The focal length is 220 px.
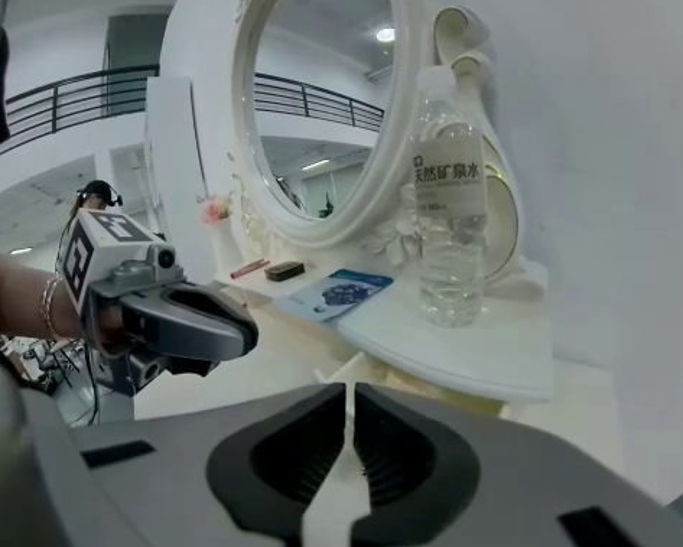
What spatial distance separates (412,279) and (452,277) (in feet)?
0.394

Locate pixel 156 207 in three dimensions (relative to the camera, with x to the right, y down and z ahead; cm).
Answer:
(-146.4, -52.3, 140.2)

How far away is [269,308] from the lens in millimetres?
534

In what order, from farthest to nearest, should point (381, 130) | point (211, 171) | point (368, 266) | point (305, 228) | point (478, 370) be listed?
1. point (211, 171)
2. point (305, 228)
3. point (368, 266)
4. point (381, 130)
5. point (478, 370)

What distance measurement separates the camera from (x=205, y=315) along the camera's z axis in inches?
5.96

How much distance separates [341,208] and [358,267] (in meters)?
0.105

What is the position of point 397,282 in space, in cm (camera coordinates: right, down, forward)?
(8.4, 1.3, 31.8)

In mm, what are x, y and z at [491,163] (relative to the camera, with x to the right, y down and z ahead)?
(148, -111, 175)

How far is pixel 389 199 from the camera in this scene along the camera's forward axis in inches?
10.85

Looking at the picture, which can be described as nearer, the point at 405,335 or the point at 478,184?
the point at 478,184

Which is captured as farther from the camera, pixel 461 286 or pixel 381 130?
pixel 381 130

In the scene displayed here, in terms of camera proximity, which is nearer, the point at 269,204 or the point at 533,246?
the point at 533,246

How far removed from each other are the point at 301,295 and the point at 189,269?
1.078 metres

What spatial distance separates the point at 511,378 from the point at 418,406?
0.329ft

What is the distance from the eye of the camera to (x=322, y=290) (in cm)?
32.5

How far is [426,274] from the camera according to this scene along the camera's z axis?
0.203 meters

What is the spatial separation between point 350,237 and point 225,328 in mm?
242

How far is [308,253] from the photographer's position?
45.0 cm

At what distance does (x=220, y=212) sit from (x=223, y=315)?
56.9cm

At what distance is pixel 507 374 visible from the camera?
0.407 feet

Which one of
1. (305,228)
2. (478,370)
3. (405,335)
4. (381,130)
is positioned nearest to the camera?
(478,370)

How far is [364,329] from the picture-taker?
222mm

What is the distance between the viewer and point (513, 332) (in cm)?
16.3
